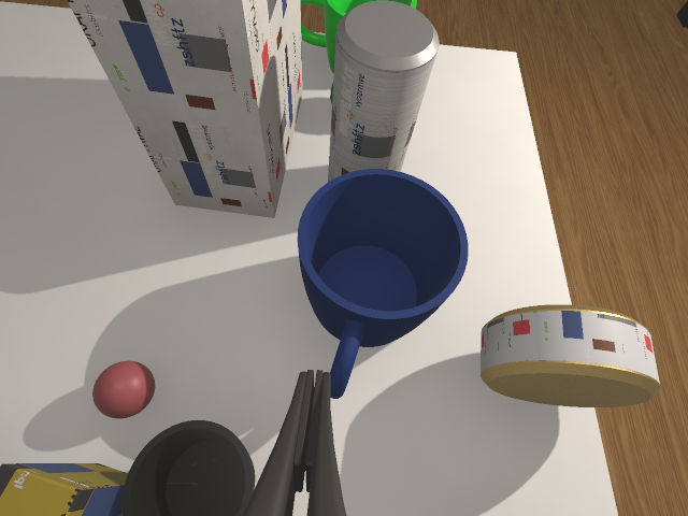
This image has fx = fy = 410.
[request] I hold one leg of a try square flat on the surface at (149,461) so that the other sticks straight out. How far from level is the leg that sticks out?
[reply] roughly 5°
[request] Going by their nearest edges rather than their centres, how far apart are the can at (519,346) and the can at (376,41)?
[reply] roughly 113 mm
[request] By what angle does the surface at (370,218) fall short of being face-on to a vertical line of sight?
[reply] roughly 85°
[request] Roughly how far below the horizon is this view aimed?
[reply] roughly 63°
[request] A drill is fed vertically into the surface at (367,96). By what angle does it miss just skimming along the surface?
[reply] roughly 0°
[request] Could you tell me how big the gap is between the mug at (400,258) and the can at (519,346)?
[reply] roughly 29 mm
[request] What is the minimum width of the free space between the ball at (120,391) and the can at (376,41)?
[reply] roughly 169 mm
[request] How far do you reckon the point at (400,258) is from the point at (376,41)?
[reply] roughly 143 mm
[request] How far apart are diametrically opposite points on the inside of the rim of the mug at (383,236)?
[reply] roughly 82 mm
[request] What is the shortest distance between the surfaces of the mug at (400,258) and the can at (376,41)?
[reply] roughly 18 mm
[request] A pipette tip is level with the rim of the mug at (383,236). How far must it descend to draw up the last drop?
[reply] roughly 74 mm
